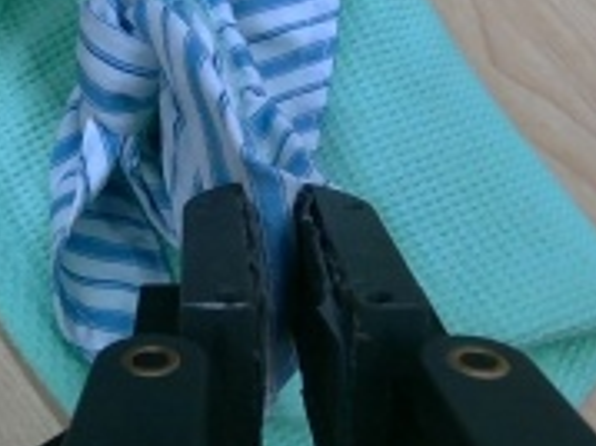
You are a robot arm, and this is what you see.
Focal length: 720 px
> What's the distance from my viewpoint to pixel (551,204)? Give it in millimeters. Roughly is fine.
163
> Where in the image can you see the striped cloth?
(201,64)
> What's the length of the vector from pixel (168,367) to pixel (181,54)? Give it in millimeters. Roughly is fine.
46
